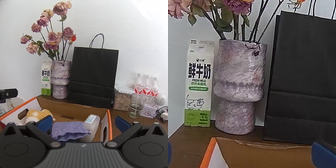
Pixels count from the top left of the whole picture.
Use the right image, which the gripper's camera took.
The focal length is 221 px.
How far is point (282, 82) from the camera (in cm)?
53.4
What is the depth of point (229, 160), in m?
0.38
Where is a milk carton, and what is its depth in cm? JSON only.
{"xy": [199, 85], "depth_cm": 57.3}
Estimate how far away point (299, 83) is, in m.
0.53
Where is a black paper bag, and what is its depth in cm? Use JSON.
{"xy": [320, 82], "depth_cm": 52.4}
